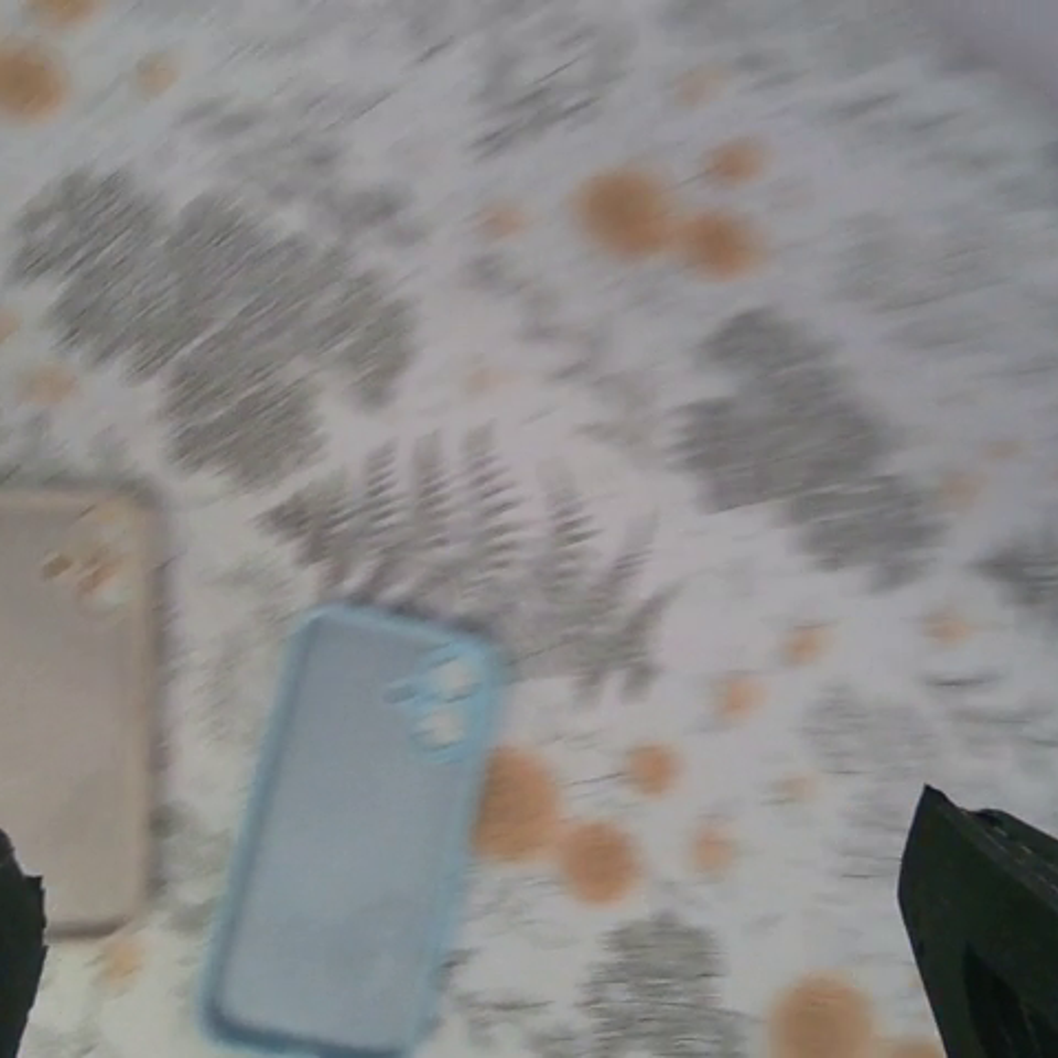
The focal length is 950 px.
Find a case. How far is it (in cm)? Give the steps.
Location: (355, 827)
Edges: (245, 812), (467, 866)
Span in the image = √((467 - 245)² + (866 - 812)²) = 228 px
True span ≈ 8.1 cm
Distance = focal length × true span / span in the image = 950 × 8.1 / 228 = 33.8 cm
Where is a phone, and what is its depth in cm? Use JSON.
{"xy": [40, 706], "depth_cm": 32.6}
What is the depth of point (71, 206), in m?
0.35
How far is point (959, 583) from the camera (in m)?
0.38
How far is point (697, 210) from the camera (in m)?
0.39
